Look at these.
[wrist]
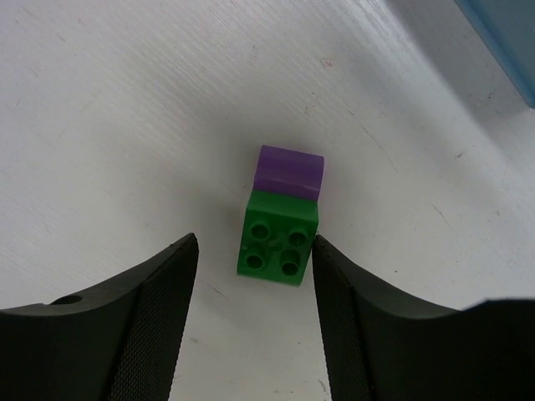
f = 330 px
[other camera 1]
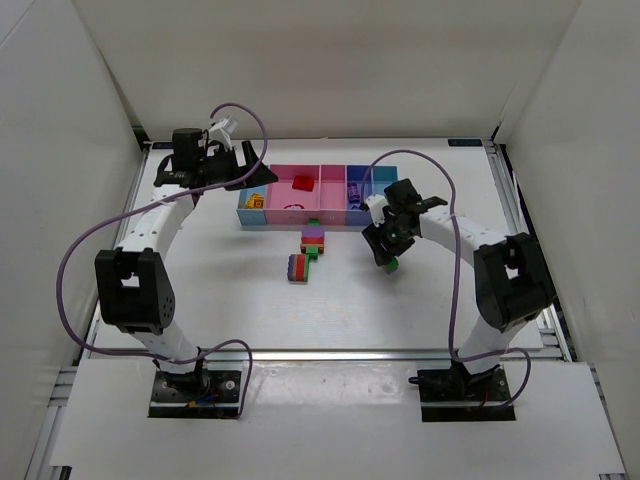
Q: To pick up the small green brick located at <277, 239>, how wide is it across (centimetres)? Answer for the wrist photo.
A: 3.0 cm
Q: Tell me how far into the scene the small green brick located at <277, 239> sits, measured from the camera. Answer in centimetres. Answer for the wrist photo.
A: 14.2 cm
